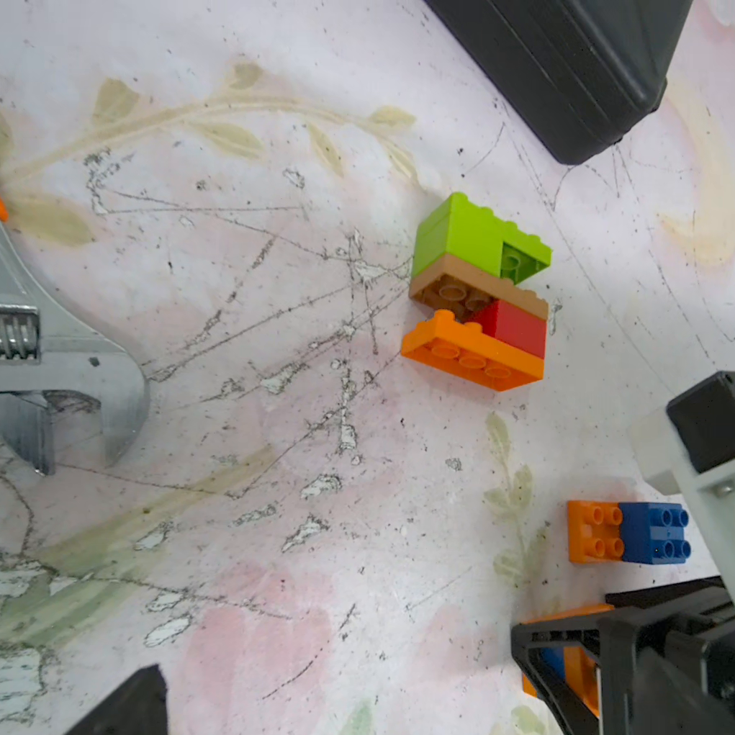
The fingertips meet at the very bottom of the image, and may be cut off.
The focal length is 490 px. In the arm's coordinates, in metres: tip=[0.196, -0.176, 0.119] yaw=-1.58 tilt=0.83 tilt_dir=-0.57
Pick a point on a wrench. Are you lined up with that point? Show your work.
Wrench: pixel (21, 349)
Where the gripper would land if lowered vertically: (261, 615)
Gap right in the image ≈ -0.083 m
Gap up in the image ≈ 0.081 m
Image right, in the arm's axes = (cos(yaw), sin(yaw)) = (cos(-1.58), sin(-1.58)) = (-0.009, -1.000)
Image up, in the arm's axes = (-sin(yaw), cos(yaw)) = (1.000, -0.009)
Move = gap right × image right + gap up × image up = -0.083 × (-0.009, -1.000) + 0.081 × (1.000, -0.009) = (0.082, 0.082) m
Goal = tip + move = (0.196, -0.176) + (0.082, 0.082) = (0.278, -0.094) m
Length of the move = √(0.082² + 0.082²) = 0.116 m
Lined up (within 0.02 m)? 0.116 ≥ 0.02, so no
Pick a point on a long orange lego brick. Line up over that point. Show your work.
Long orange lego brick: pixel (448, 346)
Where the gripper would land if lowered vertically: (261, 615)
Gap right in the image ≈ 0.071 m
Gap up in the image ≈ 0.106 m
Image right, in the arm's axes = (cos(yaw), sin(yaw)) = (cos(-1.58), sin(-1.58)) = (-0.009, -1.000)
Image up, in the arm's axes = (-sin(yaw), cos(yaw)) = (1.000, -0.009)
Move = gap right × image right + gap up × image up = 0.071 × (-0.009, -1.000) + 0.106 × (1.000, -0.009) = (0.105, -0.072) m
Goal = tip + move = (0.196, -0.176) + (0.105, -0.072) = (0.301, -0.248) m
Length of the move = √(0.105² + (-0.072)²) = 0.127 m
Already lined up (within 0.02 m)? 0.127 ≥ 0.02, so no
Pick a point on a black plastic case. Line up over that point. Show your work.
Black plastic case: pixel (574, 58)
Where the gripper would land if lowered vertically: (261, 615)
Gap right in the image ≈ 0.134 m
Gap up in the image ≈ 0.257 m
Image right, in the arm's axes = (cos(yaw), sin(yaw)) = (cos(-1.58), sin(-1.58)) = (-0.009, -1.000)
Image up, in the arm's axes = (-sin(yaw), cos(yaw)) = (1.000, -0.009)
Move = gap right × image right + gap up × image up = 0.134 × (-0.009, -1.000) + 0.257 × (1.000, -0.009) = (0.256, -0.136) m
Goal = tip + move = (0.196, -0.176) + (0.256, -0.136) = (0.452, -0.312) m
Length of the move = √(0.256² + (-0.136)²) = 0.290 m
Already lined up (within 0.02 m)? 0.290 ≥ 0.02, so no
